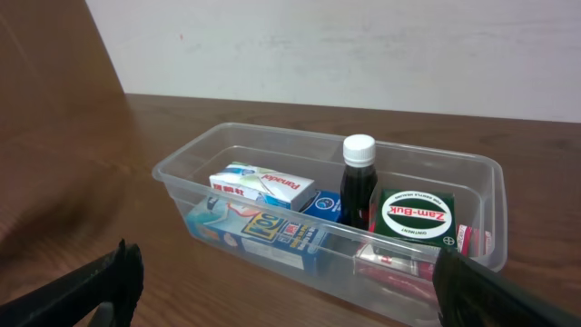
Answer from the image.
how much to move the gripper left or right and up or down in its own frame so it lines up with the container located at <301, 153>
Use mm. right: 15 mm / down: 69 mm
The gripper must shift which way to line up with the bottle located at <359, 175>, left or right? right
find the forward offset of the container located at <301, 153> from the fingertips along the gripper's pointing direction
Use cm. 25.9 cm
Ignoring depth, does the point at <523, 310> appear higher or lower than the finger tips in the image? lower
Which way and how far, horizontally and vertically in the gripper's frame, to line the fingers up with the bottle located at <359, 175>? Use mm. right: 67 mm / down: 56 mm
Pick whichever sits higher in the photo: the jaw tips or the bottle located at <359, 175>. the bottle located at <359, 175>
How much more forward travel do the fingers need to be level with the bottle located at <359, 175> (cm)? 17.6 cm
